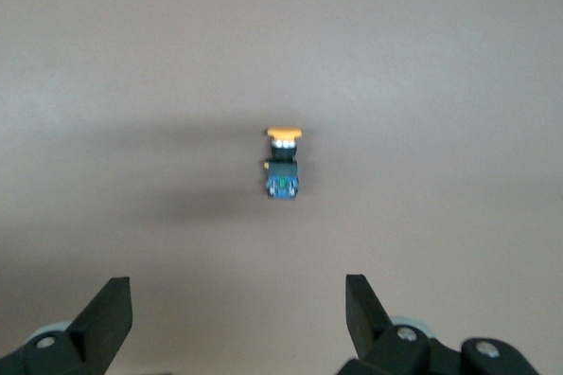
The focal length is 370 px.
Using the camera on the wrist, should the hand be nudged up or down to point right at the button at (x=282, y=164)?
Answer:
Up.
gripper has to go right for the button at (x=282, y=164)? (Y/N)
Answer:
Y.
how much further does the gripper need to advance to be level with the button at (x=282, y=164)
Report lengths in millimeters. No need to be exact. Spell it out.
Answer:
Two hundred fifty-six millimetres.
